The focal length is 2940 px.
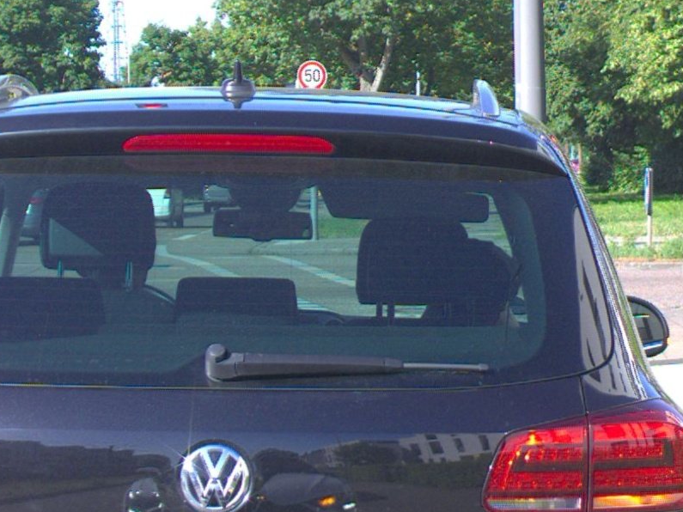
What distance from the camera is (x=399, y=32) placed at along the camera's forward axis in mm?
78572

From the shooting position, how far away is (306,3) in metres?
70.3

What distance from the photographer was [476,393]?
187 inches

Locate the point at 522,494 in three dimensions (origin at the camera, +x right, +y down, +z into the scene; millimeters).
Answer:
(292, 383, 4755)

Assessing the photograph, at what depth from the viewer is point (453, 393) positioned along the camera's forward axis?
4735 mm

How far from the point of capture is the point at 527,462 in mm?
4710

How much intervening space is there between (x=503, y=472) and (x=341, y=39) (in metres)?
64.4

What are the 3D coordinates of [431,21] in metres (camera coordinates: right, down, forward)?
(2.13, -5.48, 69.16)

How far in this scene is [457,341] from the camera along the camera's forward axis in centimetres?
481

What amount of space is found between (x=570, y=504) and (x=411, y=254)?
0.49m

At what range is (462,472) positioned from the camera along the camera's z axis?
184 inches

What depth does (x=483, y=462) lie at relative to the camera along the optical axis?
470 cm

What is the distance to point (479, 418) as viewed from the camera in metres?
4.80

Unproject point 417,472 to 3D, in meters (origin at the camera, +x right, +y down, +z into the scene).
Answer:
(0.12, 0.34, 4.65)
